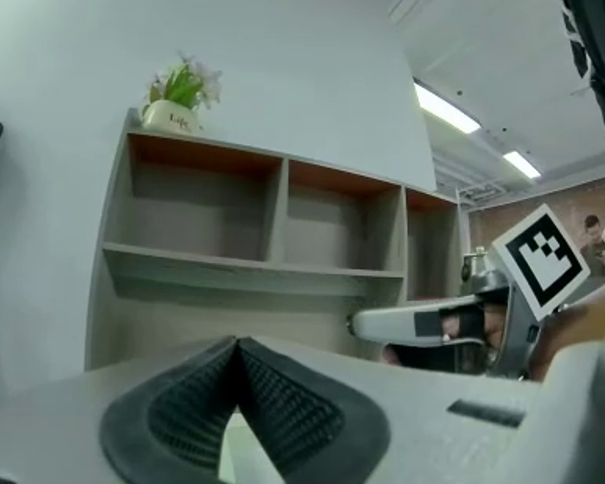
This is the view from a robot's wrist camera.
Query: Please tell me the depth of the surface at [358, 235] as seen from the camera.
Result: The distance between the lens and the surface at [358, 235] is 671 millimeters.
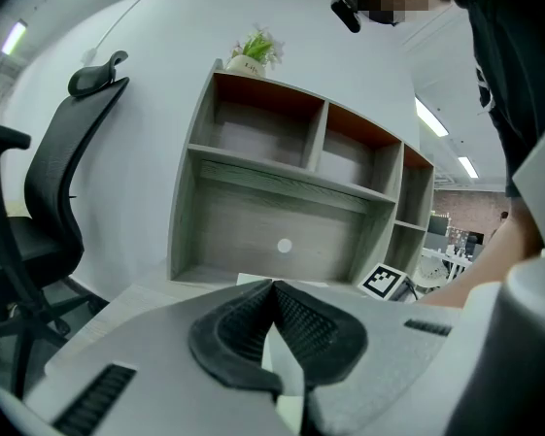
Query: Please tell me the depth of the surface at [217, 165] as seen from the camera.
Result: The distance between the lens and the surface at [217, 165] is 404 millimeters.
